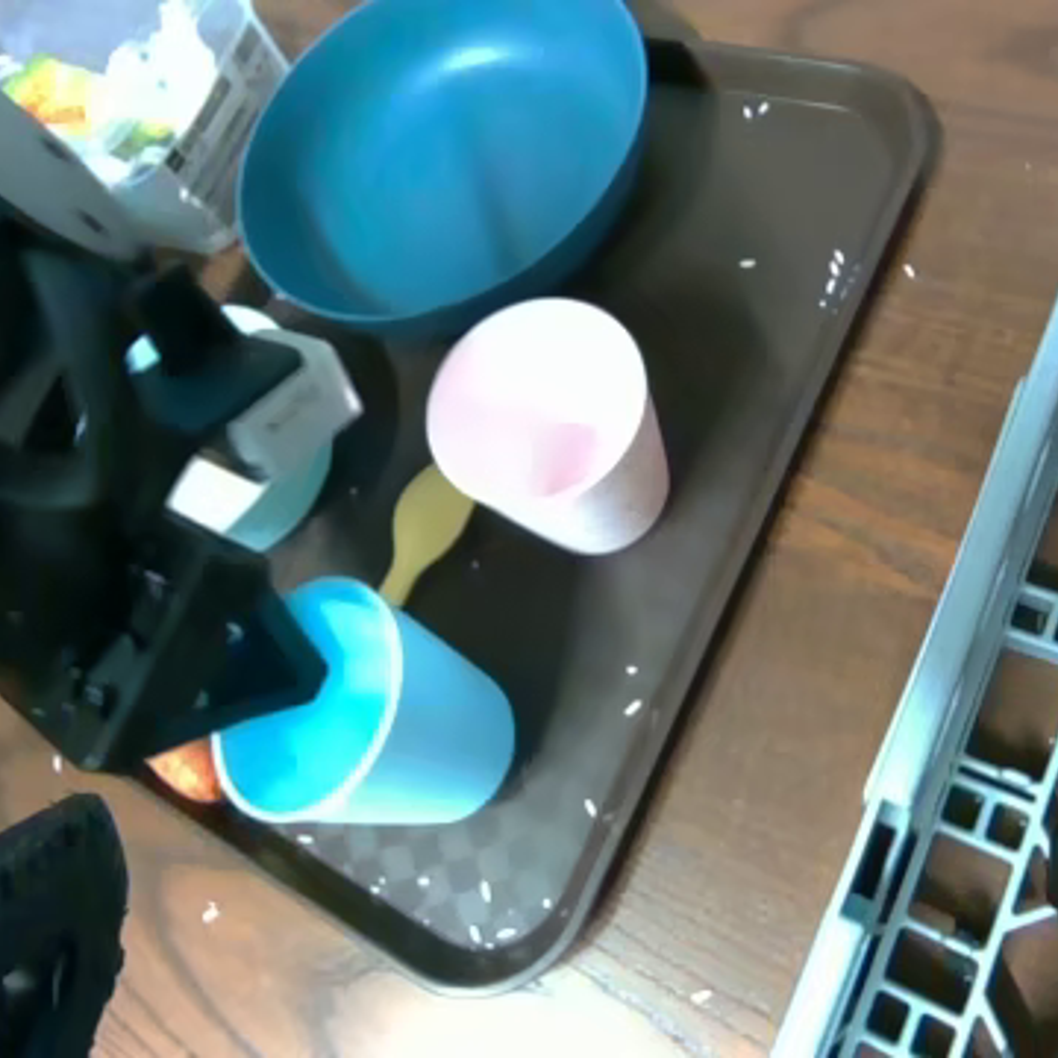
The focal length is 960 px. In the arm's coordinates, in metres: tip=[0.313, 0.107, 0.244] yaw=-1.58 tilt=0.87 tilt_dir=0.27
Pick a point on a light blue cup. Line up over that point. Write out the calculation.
Light blue cup: at (386, 753)
Going straight down, the gripper lands at: (811, 908)
Error right in the image ~ -0.105 m
Error up in the image ~ 0.039 m
Image right, in the arm's axes = (cos(yaw), sin(yaw)) = (cos(-1.58), sin(-1.58)) = (-0.009, -1.000)
Image up, in the arm's axes = (-sin(yaw), cos(yaw)) = (1.000, -0.009)
Move = error right * image right + error up * image up = -0.105 * (-0.009, -1.000) + 0.039 * (1.000, -0.009) = (0.040, 0.105) m
New position = tip + move = (0.313, 0.107) + (0.040, 0.105) = (0.353, 0.212) m
Distance to move = sqrt(0.040**2 + 0.105**2) = 0.112 m
Lined up to begin with (within 0.02 m)? 0.112 >= 0.02, so no
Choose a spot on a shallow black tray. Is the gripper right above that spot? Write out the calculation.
Shallow black tray: at (777, 186)
Going straight down, the gripper lands at: (811, 908)
Error right in the image ~ 0.012 m (as if seen from straight overhead; perspective puts the point's pixel left of the landing spot)
Error up in the image ~ 0.292 m
Image right, in the arm's axes = (cos(yaw), sin(yaw)) = (cos(-1.58), sin(-1.58)) = (-0.009, -1.000)
Image up, in the arm's axes = (-sin(yaw), cos(yaw)) = (1.000, -0.009)
Move = error right * image right + error up * image up = 0.012 * (-0.009, -1.000) + 0.292 * (1.000, -0.009) = (0.292, -0.015) m
New position = tip + move = (0.313, 0.107) + (0.292, -0.015) = (0.605, 0.092) m
Distance to move = sqrt(0.292**2 + (-0.015)**2) = 0.292 m
Lined up (within 0.02 m)? 0.292 >= 0.02, so no
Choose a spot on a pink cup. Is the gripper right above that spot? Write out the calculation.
Pink cup: at (542, 415)
Going straight down, the gripper lands at: (811, 908)
Error right in the image ~ -0.078 m
Error up in the image ~ 0.170 m
Image right, in the arm's axes = (cos(yaw), sin(yaw)) = (cos(-1.58), sin(-1.58)) = (-0.009, -1.000)
Image up, in the arm's axes = (-sin(yaw), cos(yaw)) = (1.000, -0.009)
Move = error right * image right + error up * image up = -0.078 * (-0.009, -1.000) + 0.170 * (1.000, -0.009) = (0.171, 0.076) m
New position = tip + move = (0.313, 0.107) + (0.171, 0.076) = (0.484, 0.183) m
Distance to move = sqrt(0.171**2 + 0.076**2) = 0.187 m
Lined up (within 0.02 m)? 0.187 >= 0.02, so no
